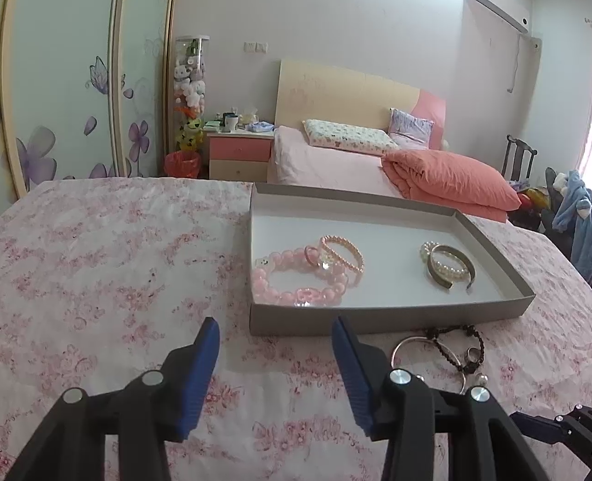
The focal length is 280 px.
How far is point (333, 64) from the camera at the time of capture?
1911mm

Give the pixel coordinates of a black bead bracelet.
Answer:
(461, 346)

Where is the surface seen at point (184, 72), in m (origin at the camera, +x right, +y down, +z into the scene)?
(-0.767, -1.208, 1.637)

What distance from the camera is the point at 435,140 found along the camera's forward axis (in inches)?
86.86

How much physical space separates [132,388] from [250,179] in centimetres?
203.2

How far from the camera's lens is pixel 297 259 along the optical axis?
0.891ft

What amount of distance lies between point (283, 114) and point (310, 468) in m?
2.21

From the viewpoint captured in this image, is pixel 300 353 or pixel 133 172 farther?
pixel 133 172

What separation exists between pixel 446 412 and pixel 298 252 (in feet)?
0.72

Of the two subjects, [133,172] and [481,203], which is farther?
[133,172]

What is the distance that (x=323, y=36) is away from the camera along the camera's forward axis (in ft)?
5.83

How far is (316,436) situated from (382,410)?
0.11m

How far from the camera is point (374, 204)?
15.19 inches

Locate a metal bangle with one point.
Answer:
[450,265]

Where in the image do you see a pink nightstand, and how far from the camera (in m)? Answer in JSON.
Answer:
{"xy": [239, 152], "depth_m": 1.900}

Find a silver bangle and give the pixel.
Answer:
[408, 346]

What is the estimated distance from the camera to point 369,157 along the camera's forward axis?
174.7 centimetres

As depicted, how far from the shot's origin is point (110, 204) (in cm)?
32.9

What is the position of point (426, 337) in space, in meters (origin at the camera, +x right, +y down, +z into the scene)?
(0.115, 0.083, 0.217)

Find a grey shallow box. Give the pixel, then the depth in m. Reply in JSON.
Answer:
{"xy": [388, 311], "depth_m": 0.200}

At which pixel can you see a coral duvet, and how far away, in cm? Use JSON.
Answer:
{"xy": [447, 176], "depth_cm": 116.5}

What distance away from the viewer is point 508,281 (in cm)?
28.9

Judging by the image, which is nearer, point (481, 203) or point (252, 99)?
point (481, 203)
